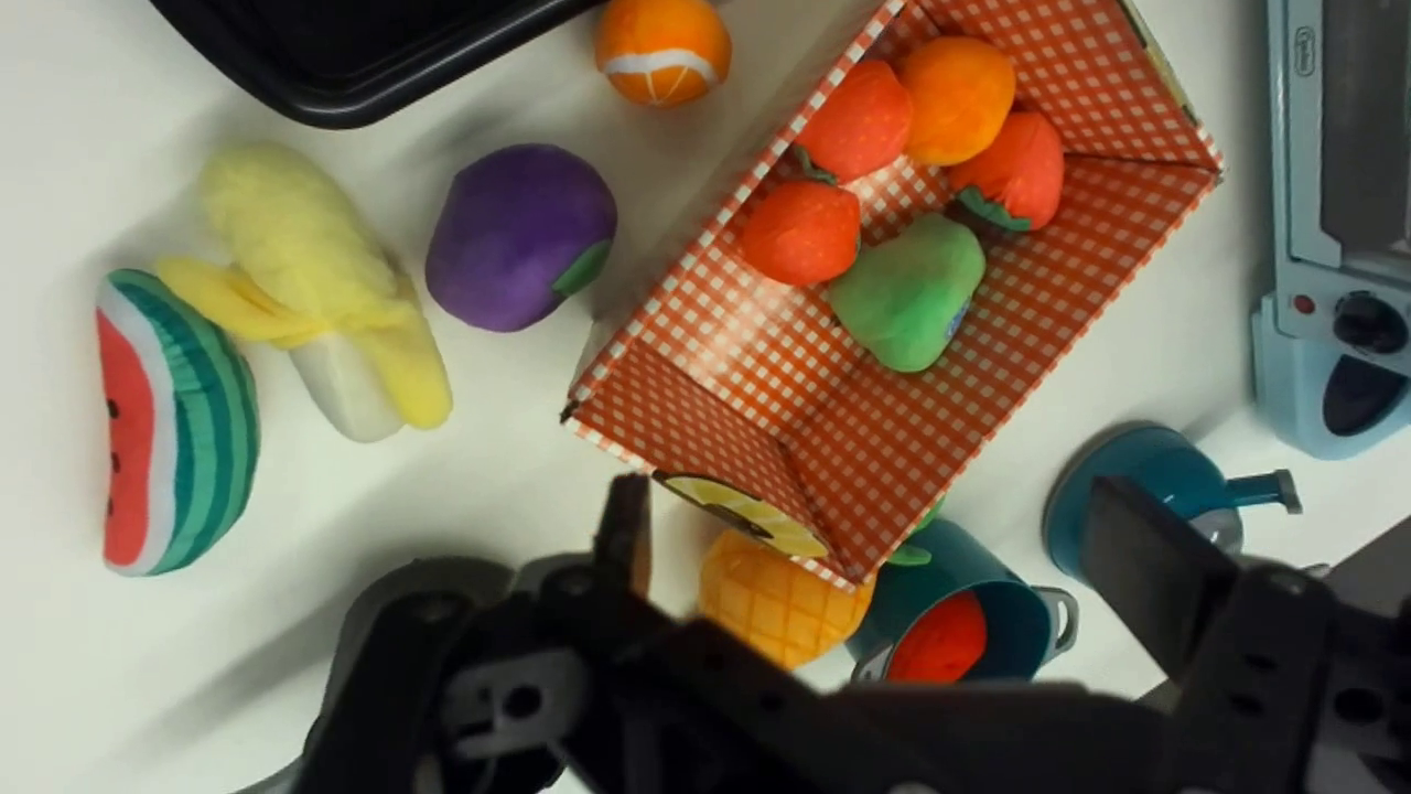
Is the pixel column number of the banana plushy lower than that of the image's centre column?

yes

If air were blown at the banana plushy from the photo's middle outward, which way would the banana plushy be pushed, right or left?

left

